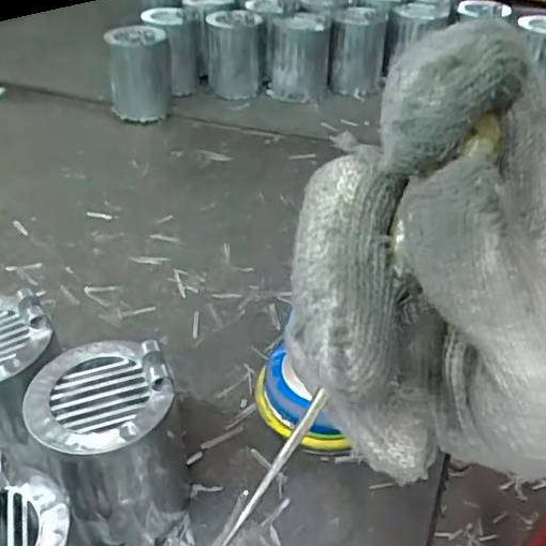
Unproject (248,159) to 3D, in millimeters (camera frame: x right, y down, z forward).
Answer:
(-34, -158, 831)

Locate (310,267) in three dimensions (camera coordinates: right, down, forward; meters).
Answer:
(0.009, -0.001, 0.144)

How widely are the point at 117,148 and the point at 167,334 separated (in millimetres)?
385

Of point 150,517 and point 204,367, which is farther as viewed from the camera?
point 204,367

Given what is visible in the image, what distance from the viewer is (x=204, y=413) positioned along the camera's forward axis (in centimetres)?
49.1

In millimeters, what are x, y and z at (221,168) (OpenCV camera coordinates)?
(-69, -139, 801)

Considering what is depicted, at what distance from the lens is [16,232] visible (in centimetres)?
69.3

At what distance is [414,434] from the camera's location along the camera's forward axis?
15.0 centimetres

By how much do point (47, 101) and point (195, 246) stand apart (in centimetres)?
50.3

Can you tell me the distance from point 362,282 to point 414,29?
0.979 m

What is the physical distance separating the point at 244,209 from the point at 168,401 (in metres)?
0.404

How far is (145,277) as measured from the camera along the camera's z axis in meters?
0.629

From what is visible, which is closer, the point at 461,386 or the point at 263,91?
the point at 461,386

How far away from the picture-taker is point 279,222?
69.4 cm

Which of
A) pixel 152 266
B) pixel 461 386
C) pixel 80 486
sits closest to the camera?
pixel 461 386

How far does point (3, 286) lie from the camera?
620 millimetres

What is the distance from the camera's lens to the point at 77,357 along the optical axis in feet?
1.261

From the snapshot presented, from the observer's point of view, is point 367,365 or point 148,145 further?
point 148,145

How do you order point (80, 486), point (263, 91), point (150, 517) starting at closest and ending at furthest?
point (80, 486) < point (150, 517) < point (263, 91)

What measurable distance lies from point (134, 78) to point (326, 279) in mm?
839

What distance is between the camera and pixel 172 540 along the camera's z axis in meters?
0.402

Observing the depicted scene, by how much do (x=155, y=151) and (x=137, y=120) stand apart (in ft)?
0.404

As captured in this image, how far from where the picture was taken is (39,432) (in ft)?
1.102
